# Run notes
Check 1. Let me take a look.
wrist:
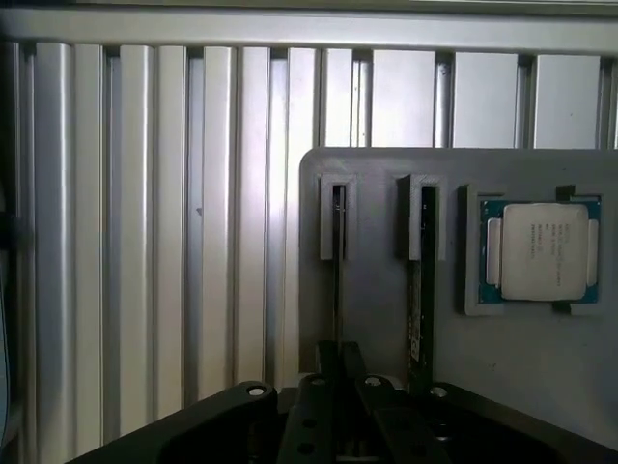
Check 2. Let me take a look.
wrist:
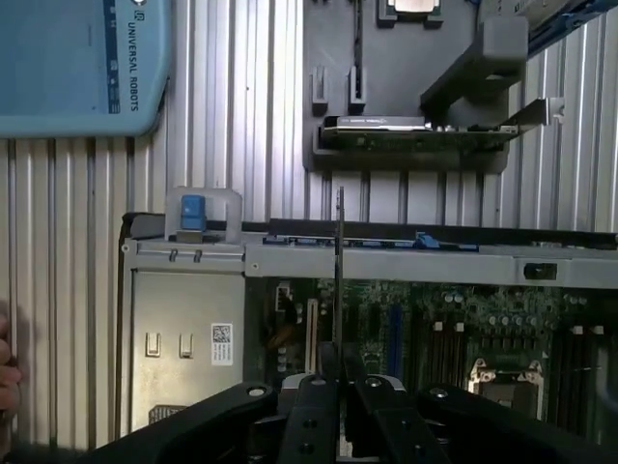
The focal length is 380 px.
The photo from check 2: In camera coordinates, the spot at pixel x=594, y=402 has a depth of 37.7 centimeters.
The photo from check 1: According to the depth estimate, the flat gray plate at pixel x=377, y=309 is 17.8 centimeters from the camera.
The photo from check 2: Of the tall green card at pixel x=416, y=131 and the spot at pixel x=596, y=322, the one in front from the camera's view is the tall green card at pixel x=416, y=131.
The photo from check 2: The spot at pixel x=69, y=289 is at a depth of 39.1 centimeters.
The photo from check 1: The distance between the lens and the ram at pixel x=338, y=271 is 17.1 centimeters.
